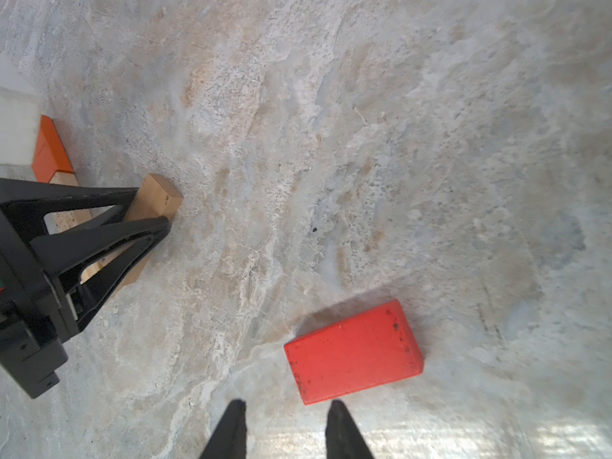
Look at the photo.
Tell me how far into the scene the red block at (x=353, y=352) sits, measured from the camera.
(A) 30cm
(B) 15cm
B
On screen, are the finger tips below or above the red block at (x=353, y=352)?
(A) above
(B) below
B
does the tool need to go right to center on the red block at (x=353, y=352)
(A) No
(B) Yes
B
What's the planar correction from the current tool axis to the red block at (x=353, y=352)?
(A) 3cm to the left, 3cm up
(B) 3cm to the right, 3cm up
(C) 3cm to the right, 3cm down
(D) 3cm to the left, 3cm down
C
